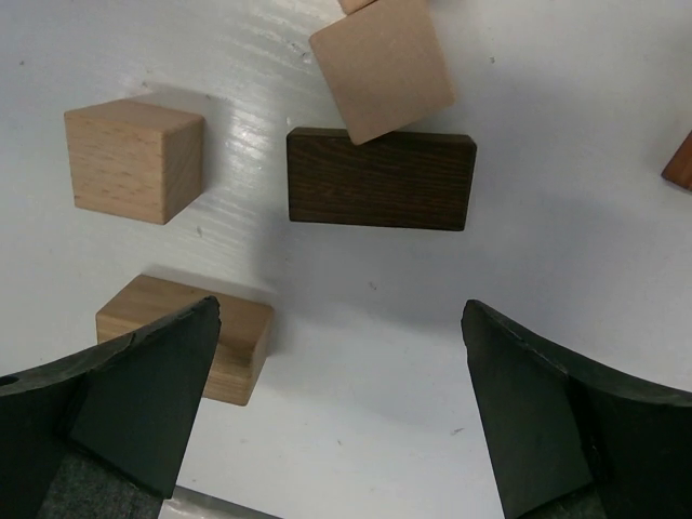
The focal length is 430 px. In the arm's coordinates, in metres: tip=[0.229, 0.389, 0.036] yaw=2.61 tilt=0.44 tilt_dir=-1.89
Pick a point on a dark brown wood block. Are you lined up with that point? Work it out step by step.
Dark brown wood block: pixel (404, 178)
Going straight down, the gripper lands at: (347, 278)
Offset right in the image ≈ 0.020 m
Offset up in the image ≈ 0.044 m
Image right, in the arm's axes = (cos(yaw), sin(yaw)) = (cos(2.61), sin(2.61)) = (-0.862, 0.507)
Image up, in the arm's axes = (-sin(yaw), cos(yaw)) = (-0.507, -0.862)
Move = offset right × image right + offset up × image up = 0.020 × (-0.862, 0.507) + 0.044 × (-0.507, -0.862) = (-0.040, -0.028) m
Goal = tip + move = (0.229, 0.389) + (-0.040, -0.028) = (0.189, 0.361) m
Distance to move = √((-0.040)² + (-0.028)²) = 0.049 m
Lined up (within 0.02 m)? 0.049 ≥ 0.02, so no
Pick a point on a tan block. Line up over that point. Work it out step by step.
Tan block: pixel (135, 151)
Going straight down, the gripper lands at: (347, 278)
Offset right in the image ≈ -0.058 m
Offset up in the image ≈ 0.055 m
Image right, in the arm's axes = (cos(yaw), sin(yaw)) = (cos(2.61), sin(2.61)) = (-0.862, 0.507)
Image up, in the arm's axes = (-sin(yaw), cos(yaw)) = (-0.507, -0.862)
Move = offset right × image right + offset up × image up = -0.058 × (-0.862, 0.507) + 0.055 × (-0.507, -0.862) = (0.022, -0.077) m
Goal = tip + move = (0.229, 0.389) + (0.022, -0.077) = (0.251, 0.312) m
Distance to move = √(0.022² + (-0.077)²) = 0.080 m
Lined up to begin with (within 0.02 m)? 0.080 ≥ 0.02, so no
